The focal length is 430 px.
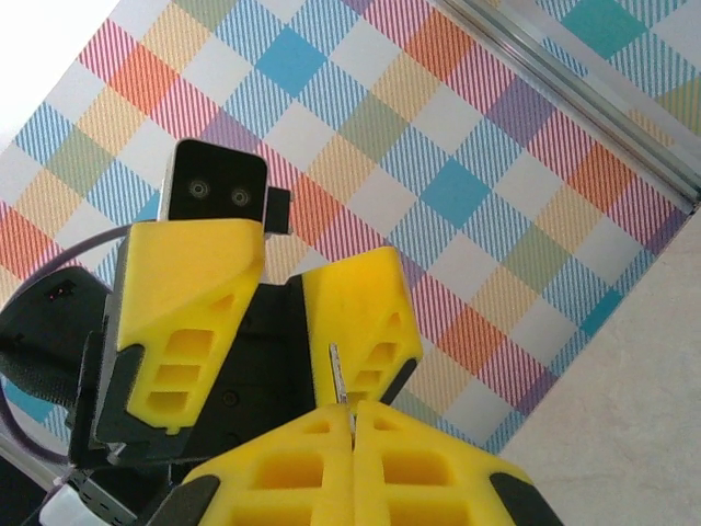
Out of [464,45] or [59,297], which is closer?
[59,297]

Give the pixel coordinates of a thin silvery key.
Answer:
[337, 378]

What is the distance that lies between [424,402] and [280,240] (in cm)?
36.1

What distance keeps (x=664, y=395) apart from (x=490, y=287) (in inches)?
11.41

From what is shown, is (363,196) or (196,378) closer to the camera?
(196,378)

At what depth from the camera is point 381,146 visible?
709 mm

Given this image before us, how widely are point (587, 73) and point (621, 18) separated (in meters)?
0.124

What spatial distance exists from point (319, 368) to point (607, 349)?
1.937ft

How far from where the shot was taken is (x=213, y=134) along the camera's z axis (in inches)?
27.75

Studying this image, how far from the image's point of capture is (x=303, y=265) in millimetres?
713

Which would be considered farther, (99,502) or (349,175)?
(349,175)

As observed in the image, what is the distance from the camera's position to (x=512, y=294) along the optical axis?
71.8 cm

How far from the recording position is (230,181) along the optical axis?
19.0cm

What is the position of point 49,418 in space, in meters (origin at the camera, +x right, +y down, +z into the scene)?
(-0.493, 0.256, 0.711)

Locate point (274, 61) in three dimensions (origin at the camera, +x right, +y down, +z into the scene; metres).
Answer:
(-0.117, -0.333, 0.703)

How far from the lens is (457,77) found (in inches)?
27.80

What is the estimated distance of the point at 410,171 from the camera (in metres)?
0.710

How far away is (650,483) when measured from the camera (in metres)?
0.418
